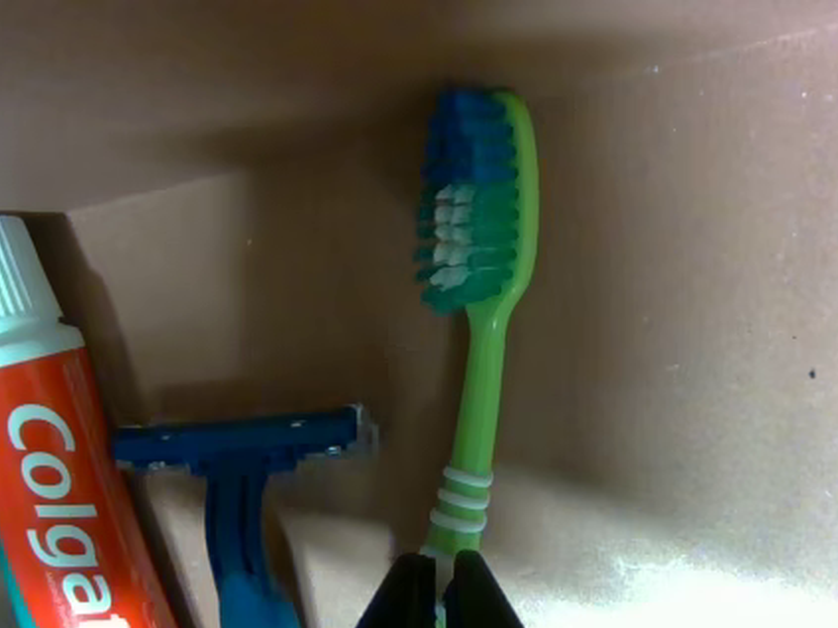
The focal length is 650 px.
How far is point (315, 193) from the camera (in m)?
0.104
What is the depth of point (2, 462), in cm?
9.5
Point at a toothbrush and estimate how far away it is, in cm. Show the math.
Location: (480, 201)
Opposite edges: (446, 571), (490, 92)
Span in the image = √((490 - 446)² + (571 - 92)²) = 481 px
Actual span ≈ 7.3 cm
Distance = focal length × actual span / span in the image = 650 × 7.3 / 481 = 9.9 cm
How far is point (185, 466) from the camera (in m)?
0.106
